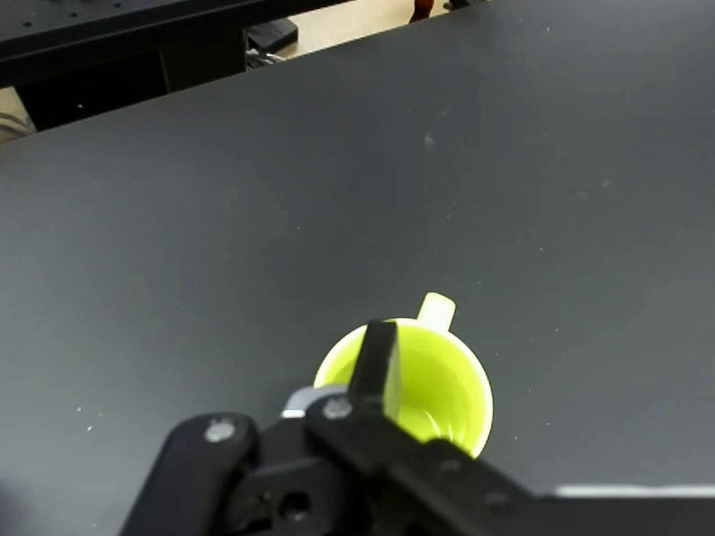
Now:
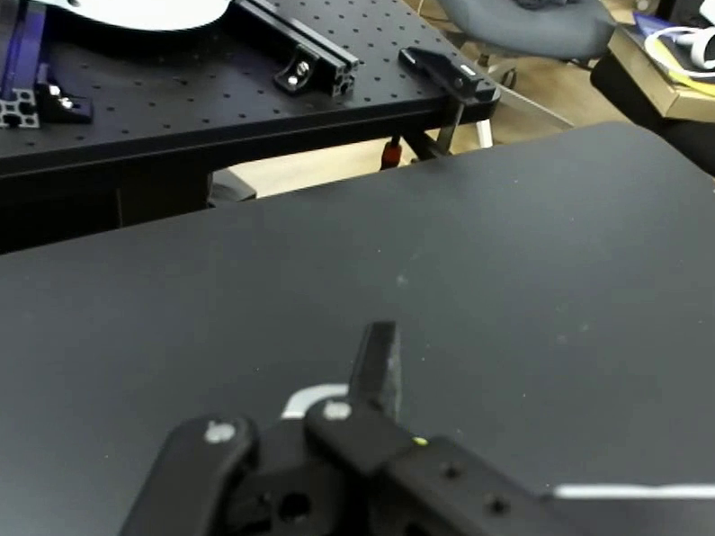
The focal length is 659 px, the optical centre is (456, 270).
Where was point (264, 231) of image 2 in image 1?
[299, 95]
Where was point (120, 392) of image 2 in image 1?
[183, 250]
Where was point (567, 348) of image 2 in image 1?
[587, 204]
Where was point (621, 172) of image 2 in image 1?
[661, 13]
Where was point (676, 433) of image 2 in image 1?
[684, 283]
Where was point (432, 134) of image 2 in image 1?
out of view
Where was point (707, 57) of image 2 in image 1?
out of view
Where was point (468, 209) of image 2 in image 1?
[497, 62]
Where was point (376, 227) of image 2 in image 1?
[405, 86]
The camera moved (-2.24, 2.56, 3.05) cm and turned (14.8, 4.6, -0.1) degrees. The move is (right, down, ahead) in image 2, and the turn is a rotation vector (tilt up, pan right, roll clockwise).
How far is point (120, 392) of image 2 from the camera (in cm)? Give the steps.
In image 1: (183, 250)
Lens distortion: small
With the camera's turn undone = (183, 250) rotated by (-14.8, -4.6, 0.1) degrees = (110, 425)
Disparity in y = 425 - 392 = 33 px
Pixels from centre = 425 - 270 = 155 px
Depth = (focal length · move down - pixels from centre · move ahead) / disparity = (659 · 2.56 - 155 · 3.05) / 33 = (1687.04 - 472.75) / 33 = 1214.29 / 33 = 36.8 cm
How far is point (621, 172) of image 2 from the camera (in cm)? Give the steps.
In image 1: (661, 13)
Lens distortion: small
With the camera's turn undone = (661, 13) rotated by (-14.8, -4.6, 0.1) degrees = (594, 198)
Disparity in x = 594 - 621 = -27 px
Pixels from centre = 594 - 456 = 138 px
Depth = (focal length · move right - pixels from centre · move ahead) / disparity = (659 · (-2.24) - 138 · 3.05) / (-27) = (-1476.16 - 420.9) / (-27) = -1897.06 / (-27) = 70.3 cm
